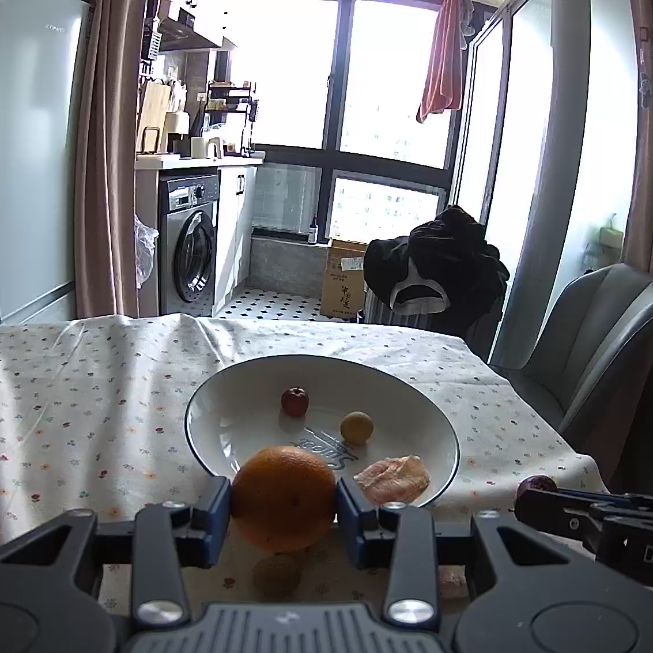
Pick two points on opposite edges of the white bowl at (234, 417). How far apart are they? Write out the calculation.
Real size ≈ 21.1 cm
Edges: (187, 405), (457, 442)
Size in the image = √((457 − 187)² + (442 − 405)²) = 273 px
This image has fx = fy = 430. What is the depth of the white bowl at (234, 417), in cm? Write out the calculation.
Depth = focal length × real size / size in the image = 430 × 21.1 / 273 = 33.2 cm
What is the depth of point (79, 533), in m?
0.08
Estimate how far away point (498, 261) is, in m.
1.19
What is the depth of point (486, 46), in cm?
163.4
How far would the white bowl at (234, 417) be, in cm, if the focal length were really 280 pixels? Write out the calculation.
Depth = focal length × real size / size in the image = 280 × 21.1 / 273 = 21.6 cm
